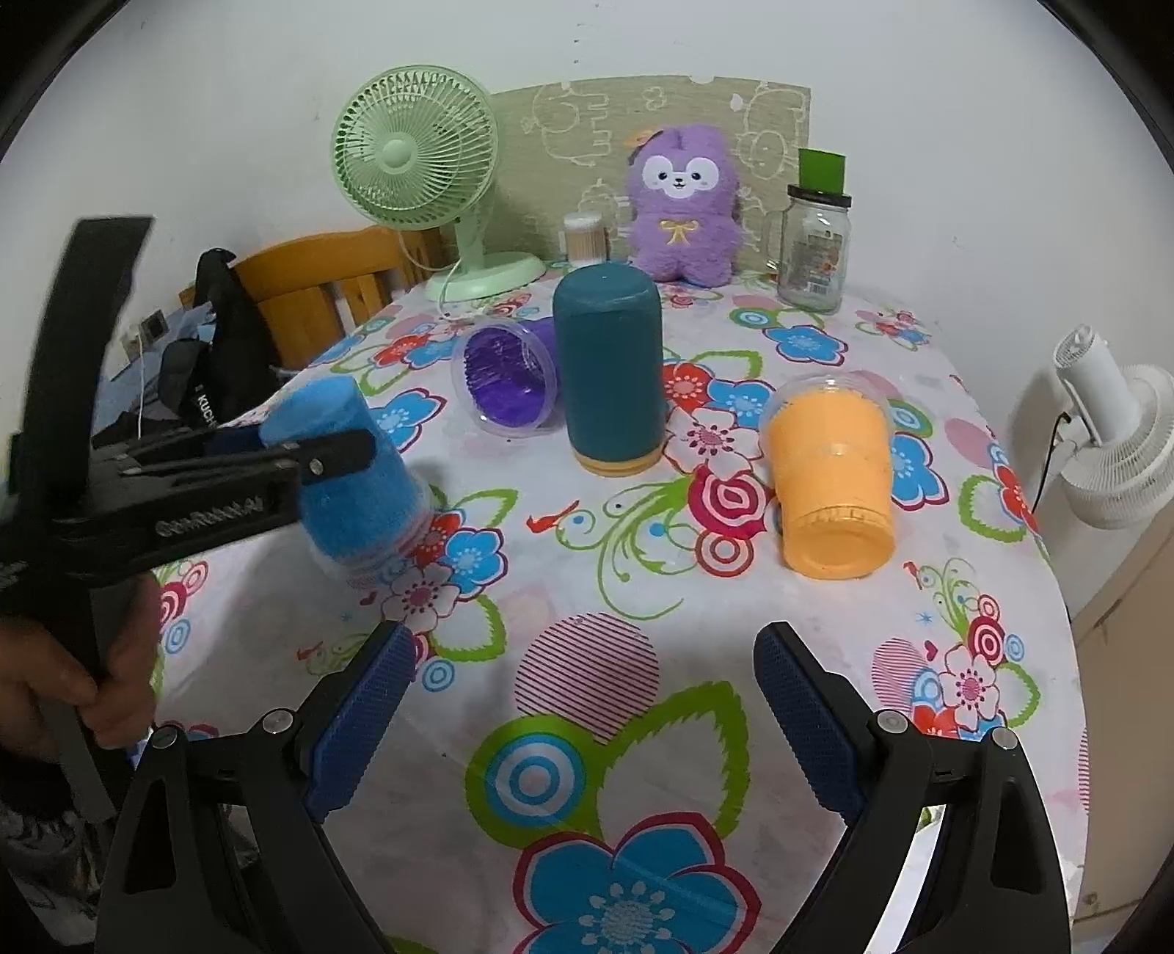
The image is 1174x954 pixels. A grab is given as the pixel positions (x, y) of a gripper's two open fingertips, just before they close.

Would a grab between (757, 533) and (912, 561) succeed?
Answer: Yes

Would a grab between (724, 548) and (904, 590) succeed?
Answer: No

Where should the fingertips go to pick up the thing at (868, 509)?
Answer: [[767, 464], [900, 477]]

